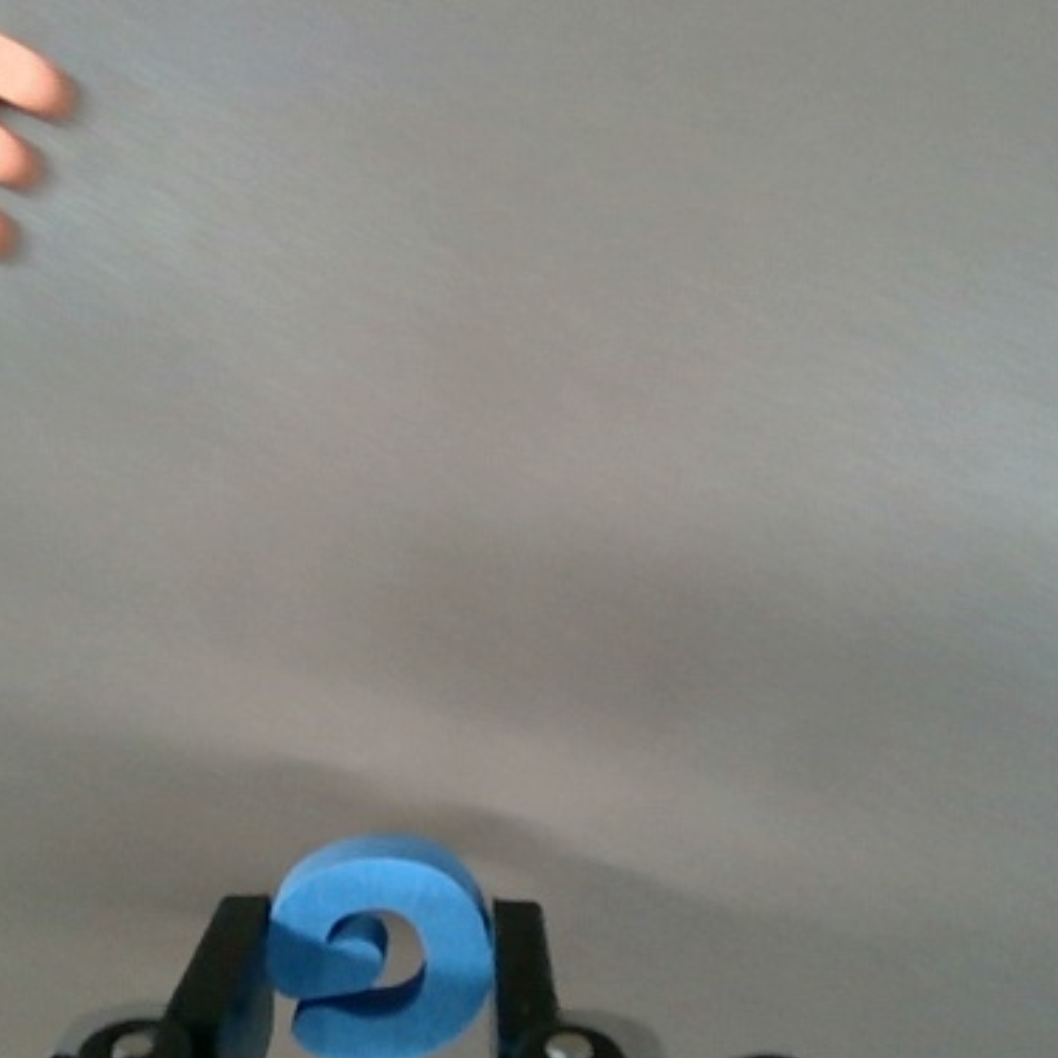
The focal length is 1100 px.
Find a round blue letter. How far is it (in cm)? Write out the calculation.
Position in the image: (374, 951)
Endpoints: (265, 966), (490, 938)
Size in pixels = √((490 − 265)² + (966 − 938)²) = 227 px
Real size ≈ 3.1 cm
Depth = focal length × real size / size in pixels = 1100 × 3.1 / 227 = 15.0 cm
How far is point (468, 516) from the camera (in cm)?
17.9
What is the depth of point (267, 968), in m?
0.15
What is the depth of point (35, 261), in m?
0.17
